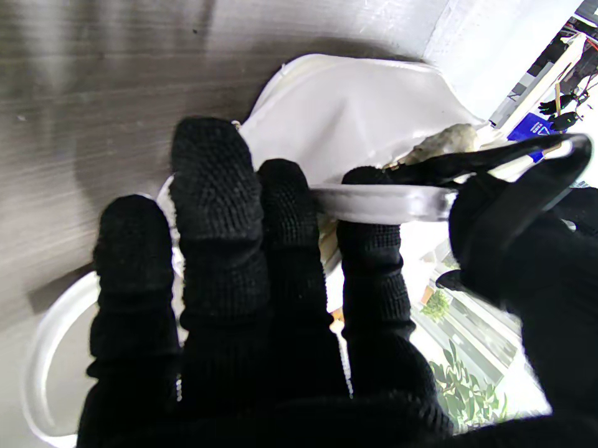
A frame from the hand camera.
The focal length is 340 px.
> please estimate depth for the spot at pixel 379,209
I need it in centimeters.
about 9.6 cm
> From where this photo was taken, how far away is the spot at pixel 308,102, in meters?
about 0.165 m
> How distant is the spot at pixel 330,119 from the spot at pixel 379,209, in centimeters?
about 9.4 cm
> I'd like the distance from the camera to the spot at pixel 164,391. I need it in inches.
about 3.4 in
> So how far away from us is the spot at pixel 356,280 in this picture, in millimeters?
about 108 mm
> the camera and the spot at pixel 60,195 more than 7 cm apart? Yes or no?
yes
